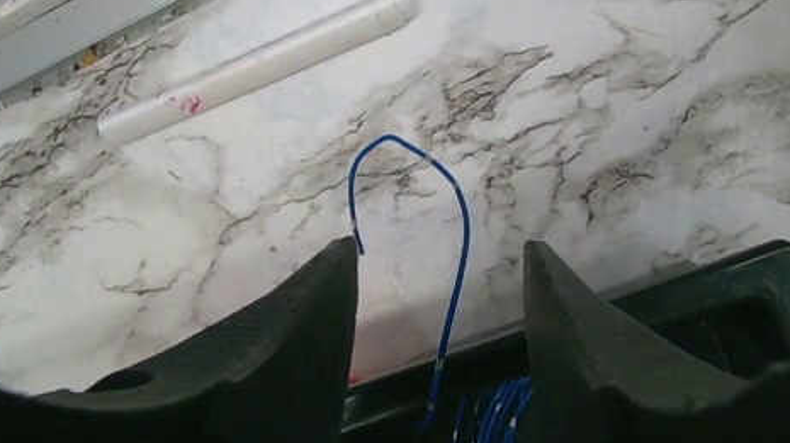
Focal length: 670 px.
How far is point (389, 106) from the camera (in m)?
0.235
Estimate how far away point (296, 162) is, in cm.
23.9
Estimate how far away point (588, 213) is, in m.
0.224
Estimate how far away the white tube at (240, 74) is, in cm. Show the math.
Actual size ≈ 12.6 cm
Edges: (101, 135), (415, 0)
Apparent size = √((415 − 101)² + (135 − 0)²) = 342 px
Depth = focal length × actual size / apparent size = 670 × 12.6 / 342 = 24.7 cm
